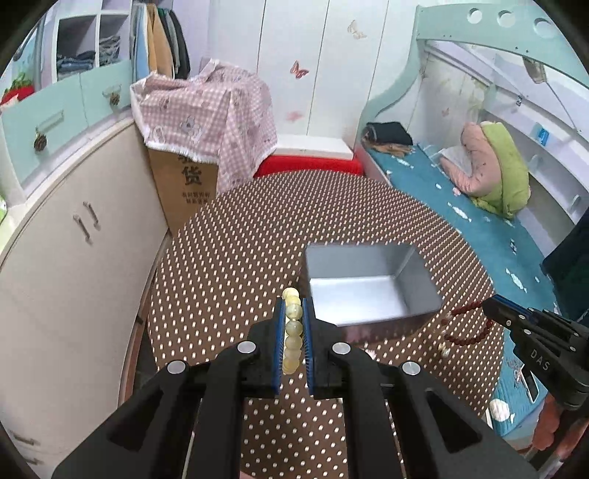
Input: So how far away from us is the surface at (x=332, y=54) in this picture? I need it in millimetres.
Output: About 1118 mm.
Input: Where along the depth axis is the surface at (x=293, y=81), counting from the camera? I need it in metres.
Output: About 1.269 m.
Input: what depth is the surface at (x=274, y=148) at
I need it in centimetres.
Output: About 134.9 cm.
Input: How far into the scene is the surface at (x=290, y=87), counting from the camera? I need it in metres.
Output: About 1.298 m.
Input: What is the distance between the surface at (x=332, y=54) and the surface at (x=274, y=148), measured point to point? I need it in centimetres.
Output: About 81.1 cm.
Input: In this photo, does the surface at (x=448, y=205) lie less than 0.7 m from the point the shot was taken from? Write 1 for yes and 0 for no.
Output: 0
